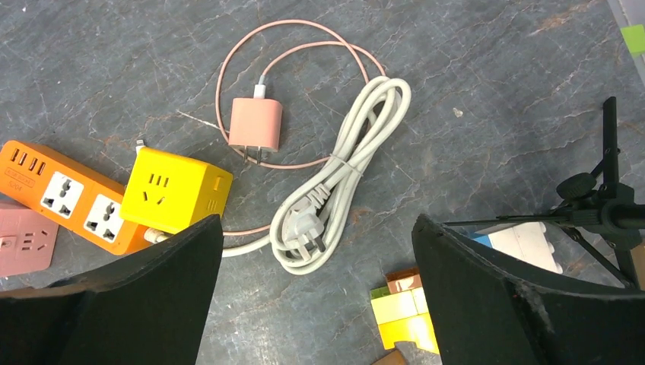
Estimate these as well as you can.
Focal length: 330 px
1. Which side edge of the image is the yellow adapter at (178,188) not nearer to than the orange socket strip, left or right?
Left.
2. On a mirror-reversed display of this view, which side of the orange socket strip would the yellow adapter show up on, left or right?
Left.
